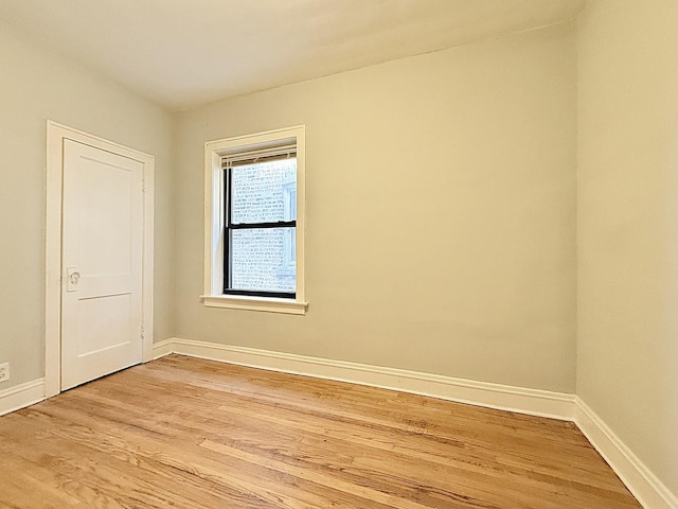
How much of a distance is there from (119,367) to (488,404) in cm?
322

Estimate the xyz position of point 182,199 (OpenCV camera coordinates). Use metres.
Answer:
(-1.73, -0.60, 3.31)

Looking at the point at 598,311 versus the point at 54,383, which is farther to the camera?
the point at 54,383

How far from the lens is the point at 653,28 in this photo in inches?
53.4

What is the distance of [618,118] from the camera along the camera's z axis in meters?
1.60

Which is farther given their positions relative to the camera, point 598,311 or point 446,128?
point 446,128

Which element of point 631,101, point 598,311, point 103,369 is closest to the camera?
point 631,101

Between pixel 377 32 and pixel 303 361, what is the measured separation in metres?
2.72

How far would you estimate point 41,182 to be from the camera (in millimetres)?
2256

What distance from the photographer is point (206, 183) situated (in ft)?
10.5

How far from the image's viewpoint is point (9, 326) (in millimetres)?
2086

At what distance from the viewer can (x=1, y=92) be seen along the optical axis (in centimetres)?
204

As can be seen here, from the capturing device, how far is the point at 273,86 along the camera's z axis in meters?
2.86

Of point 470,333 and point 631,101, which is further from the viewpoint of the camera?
point 470,333

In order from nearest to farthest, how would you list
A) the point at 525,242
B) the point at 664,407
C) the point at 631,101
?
the point at 664,407
the point at 631,101
the point at 525,242

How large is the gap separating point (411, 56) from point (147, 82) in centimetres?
239

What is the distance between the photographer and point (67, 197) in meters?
2.39

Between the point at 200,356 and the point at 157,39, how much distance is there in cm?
286

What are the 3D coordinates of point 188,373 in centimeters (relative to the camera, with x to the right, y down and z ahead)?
(-140, 110, 277)

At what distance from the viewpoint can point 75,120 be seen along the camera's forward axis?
2463 mm

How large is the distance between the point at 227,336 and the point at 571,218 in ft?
10.3

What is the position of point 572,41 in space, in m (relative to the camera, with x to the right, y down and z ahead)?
(1.57, -1.43, 2.02)

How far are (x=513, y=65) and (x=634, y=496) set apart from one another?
2581 mm
